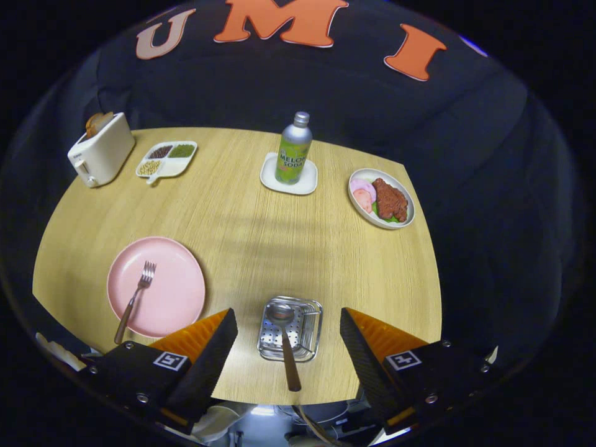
<question>what depth is the fork at (136,298) at
In cm, please. Roughly is fine. Answer in JSON.</question>
<answer>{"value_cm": 25}</answer>
<question>Depth to the wooden table at (260,236), please. In cm, please. Roughly is fine. Answer in JSON.</question>
<answer>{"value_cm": 38}</answer>
<question>Which of point (338,108) and point (305,231) is at the front, depth-wise? Answer in JSON.</question>
<answer>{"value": "point (305,231)"}</answer>
